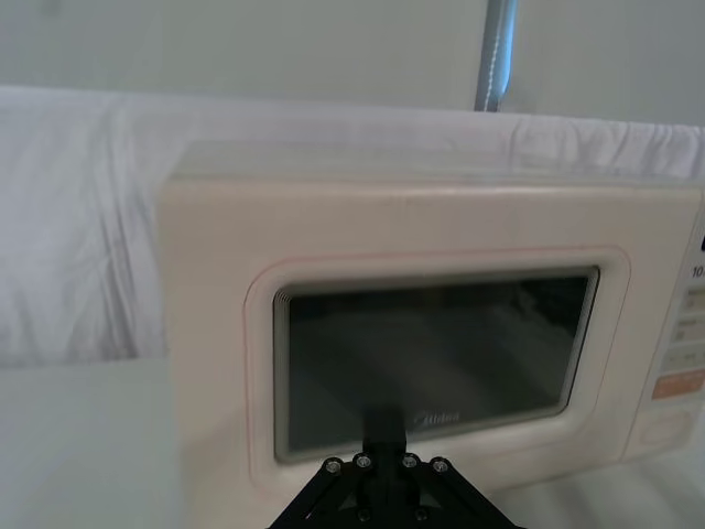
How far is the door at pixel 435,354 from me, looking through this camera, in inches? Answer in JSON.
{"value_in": 11.3}
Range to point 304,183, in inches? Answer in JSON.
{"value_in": 8.7}
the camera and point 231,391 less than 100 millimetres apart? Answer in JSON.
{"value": false}
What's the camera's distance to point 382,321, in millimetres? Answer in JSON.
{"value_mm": 265}
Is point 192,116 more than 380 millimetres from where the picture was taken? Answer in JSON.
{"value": true}
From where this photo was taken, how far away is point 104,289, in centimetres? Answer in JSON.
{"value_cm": 55.7}
